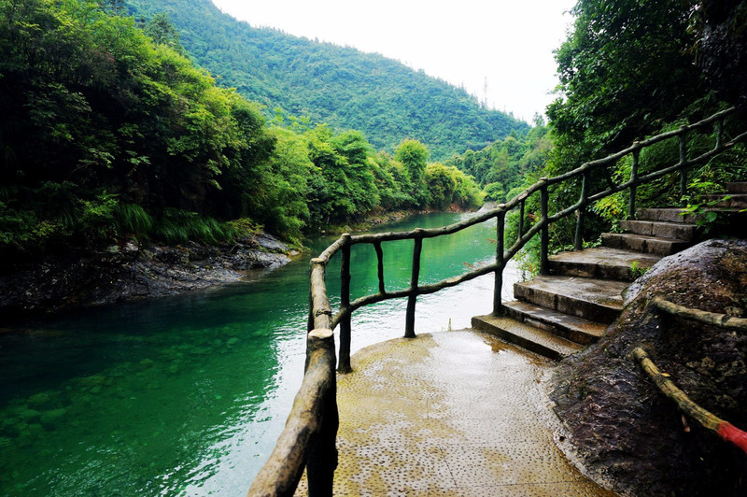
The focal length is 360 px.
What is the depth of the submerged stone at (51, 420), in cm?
433.6
